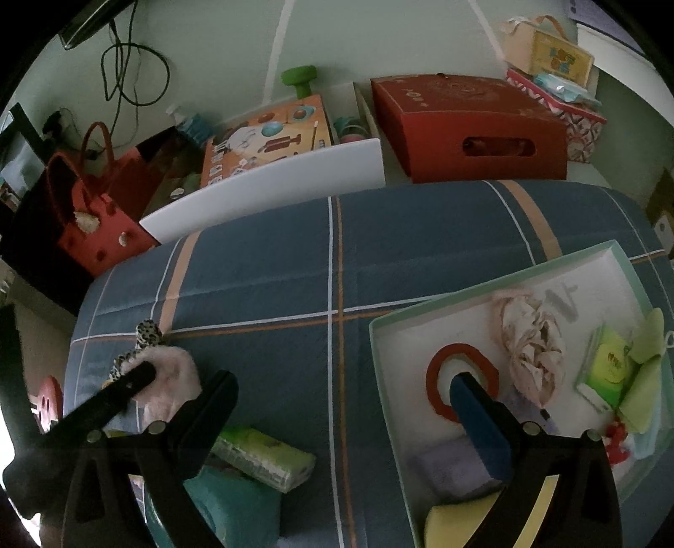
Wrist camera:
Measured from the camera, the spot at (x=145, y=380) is 162 millimeters away.
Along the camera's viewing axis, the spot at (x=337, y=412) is 184 millimeters out.
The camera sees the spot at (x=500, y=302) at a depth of 178 millimeters.
